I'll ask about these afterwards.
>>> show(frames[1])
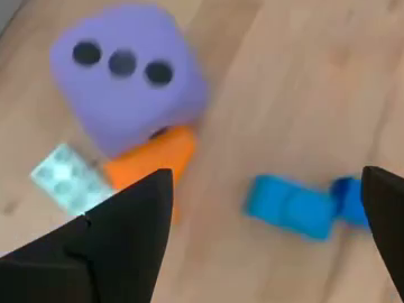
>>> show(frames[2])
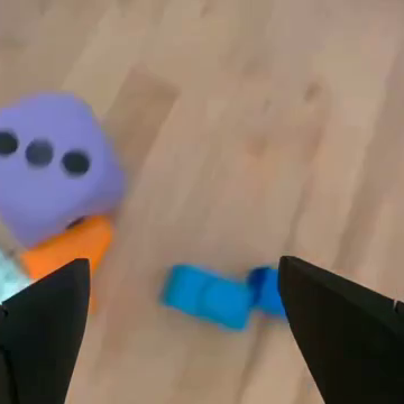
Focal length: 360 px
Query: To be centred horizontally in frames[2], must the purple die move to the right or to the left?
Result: Right.
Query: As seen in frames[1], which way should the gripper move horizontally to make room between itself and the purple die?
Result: Right.
